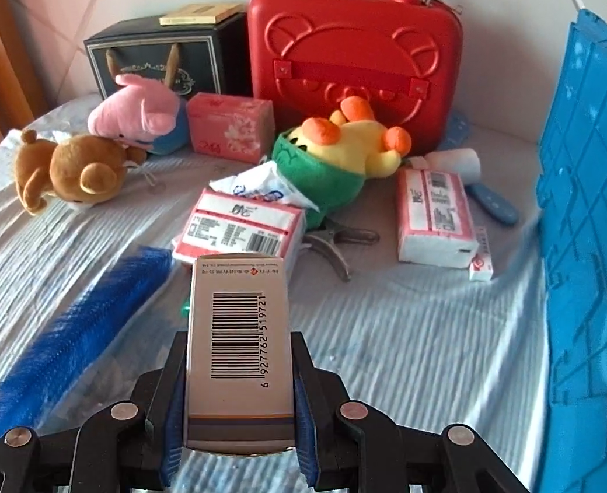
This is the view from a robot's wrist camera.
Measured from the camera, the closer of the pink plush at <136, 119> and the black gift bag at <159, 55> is the pink plush.
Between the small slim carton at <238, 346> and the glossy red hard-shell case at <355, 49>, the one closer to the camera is the small slim carton.
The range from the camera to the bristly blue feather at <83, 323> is 29.6 cm.
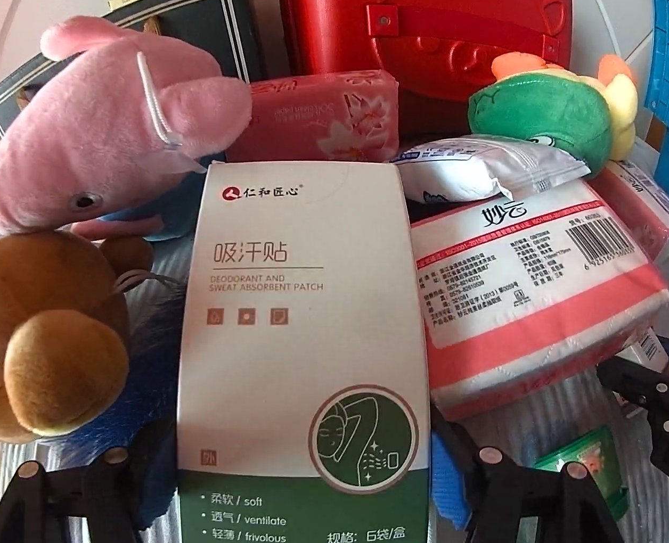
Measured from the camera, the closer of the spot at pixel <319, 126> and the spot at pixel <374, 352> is the spot at pixel <374, 352>.
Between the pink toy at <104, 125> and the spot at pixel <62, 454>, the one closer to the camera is the pink toy at <104, 125>.
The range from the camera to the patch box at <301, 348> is 9.4 cm.
